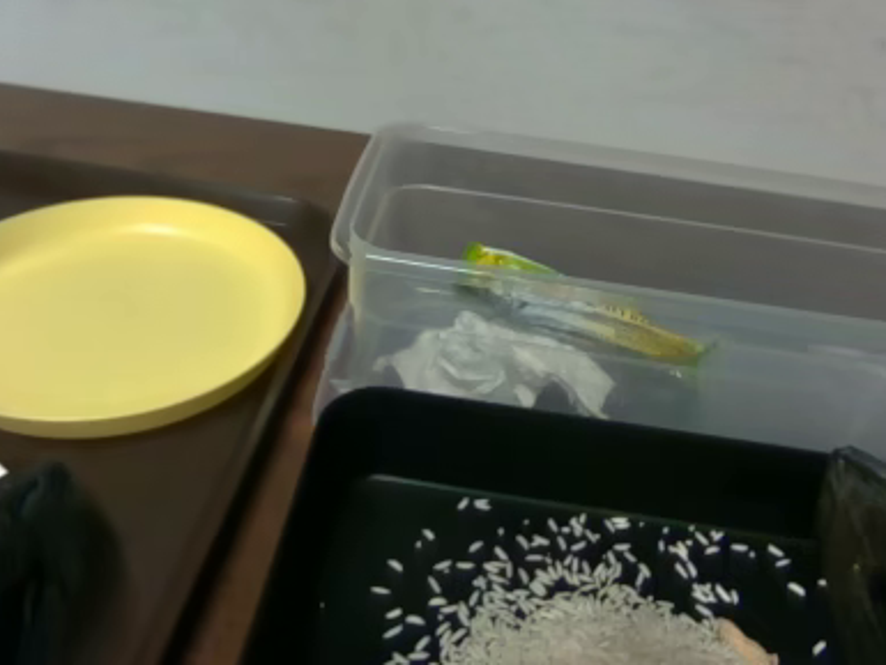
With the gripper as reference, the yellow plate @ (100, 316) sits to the left.
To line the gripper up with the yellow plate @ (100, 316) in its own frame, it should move 0.17 m left and 0.11 m down.
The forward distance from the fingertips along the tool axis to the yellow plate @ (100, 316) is 0.25 m.
